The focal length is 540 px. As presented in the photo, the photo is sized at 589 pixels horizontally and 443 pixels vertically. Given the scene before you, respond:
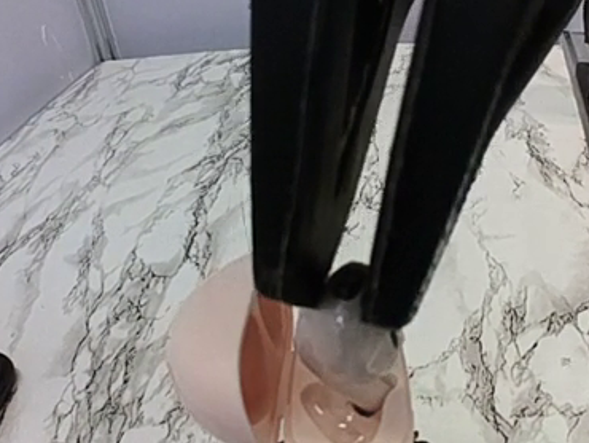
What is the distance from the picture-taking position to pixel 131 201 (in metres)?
0.484

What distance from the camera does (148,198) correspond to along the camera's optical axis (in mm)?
484

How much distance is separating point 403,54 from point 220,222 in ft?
1.082

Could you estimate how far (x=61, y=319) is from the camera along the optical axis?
38.1cm

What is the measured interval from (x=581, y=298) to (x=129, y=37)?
31.64 inches

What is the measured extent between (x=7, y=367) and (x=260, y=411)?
33.5 cm

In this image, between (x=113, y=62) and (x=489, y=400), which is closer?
(x=489, y=400)

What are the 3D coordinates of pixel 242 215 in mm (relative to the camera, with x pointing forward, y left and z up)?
(436, 42, 4)

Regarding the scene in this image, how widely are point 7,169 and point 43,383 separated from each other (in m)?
0.358

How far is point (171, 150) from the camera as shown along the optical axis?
1.792 ft

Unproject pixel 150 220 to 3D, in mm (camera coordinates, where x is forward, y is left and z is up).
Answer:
(457, 125, 0)

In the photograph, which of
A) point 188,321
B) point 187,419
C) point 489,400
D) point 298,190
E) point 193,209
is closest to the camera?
point 298,190

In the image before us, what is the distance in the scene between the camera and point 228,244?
1.358 ft

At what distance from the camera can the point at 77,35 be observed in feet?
2.673

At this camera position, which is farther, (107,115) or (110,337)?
(107,115)

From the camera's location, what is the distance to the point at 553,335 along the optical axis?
28.9 centimetres

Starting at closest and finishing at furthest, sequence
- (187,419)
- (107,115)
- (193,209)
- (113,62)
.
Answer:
(187,419) < (193,209) < (107,115) < (113,62)

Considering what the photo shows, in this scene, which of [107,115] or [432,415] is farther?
[107,115]

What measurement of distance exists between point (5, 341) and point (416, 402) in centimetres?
30.4

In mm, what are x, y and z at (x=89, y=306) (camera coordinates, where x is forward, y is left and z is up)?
(387, 156, -66)

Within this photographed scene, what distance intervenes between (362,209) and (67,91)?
553 millimetres

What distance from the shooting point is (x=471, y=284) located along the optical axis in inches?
13.15

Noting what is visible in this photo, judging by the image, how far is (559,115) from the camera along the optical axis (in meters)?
0.463
